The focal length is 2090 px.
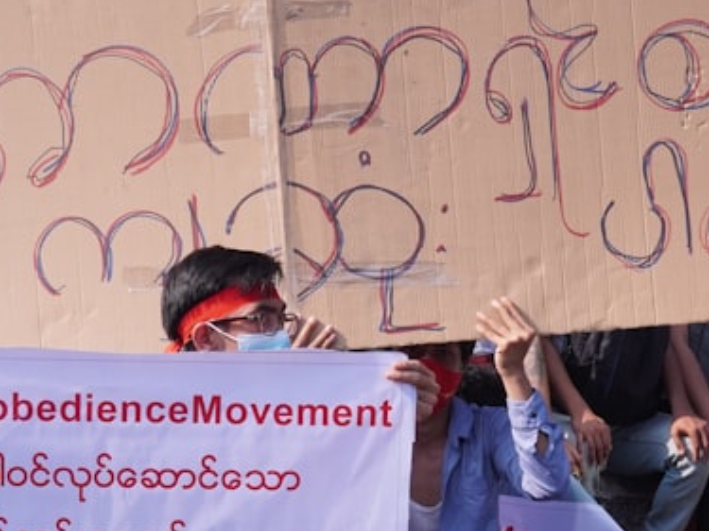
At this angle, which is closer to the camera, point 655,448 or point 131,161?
point 131,161

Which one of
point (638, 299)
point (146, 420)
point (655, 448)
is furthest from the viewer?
point (655, 448)

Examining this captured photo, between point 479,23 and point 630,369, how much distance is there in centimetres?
158

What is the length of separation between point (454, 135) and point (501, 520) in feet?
3.75

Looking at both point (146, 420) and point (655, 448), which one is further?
point (655, 448)

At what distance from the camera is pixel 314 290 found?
16.9ft

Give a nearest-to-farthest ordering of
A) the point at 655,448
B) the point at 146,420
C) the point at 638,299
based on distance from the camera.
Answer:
the point at 146,420 < the point at 638,299 < the point at 655,448

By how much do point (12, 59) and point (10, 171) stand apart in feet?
0.93

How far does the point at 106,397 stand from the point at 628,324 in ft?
4.82

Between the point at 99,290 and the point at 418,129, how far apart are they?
2.94 ft

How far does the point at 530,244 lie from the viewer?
5.13 m

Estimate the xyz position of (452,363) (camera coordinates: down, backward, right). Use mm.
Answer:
(243, -5173, 242)

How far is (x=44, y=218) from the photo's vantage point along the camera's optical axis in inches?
207

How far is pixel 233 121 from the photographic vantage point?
5.24 meters

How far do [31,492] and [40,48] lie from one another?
1484 mm

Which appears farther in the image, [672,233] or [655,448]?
[655,448]

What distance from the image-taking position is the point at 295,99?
520cm

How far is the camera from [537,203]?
16.9 feet

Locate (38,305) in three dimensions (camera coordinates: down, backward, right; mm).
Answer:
(100, -5254, -796)

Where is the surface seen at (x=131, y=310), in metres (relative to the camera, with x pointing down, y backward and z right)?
(0.11, -5.24, -0.56)

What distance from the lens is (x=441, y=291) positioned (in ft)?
16.8

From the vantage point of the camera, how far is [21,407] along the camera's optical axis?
422 centimetres

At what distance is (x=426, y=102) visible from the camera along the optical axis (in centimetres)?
519
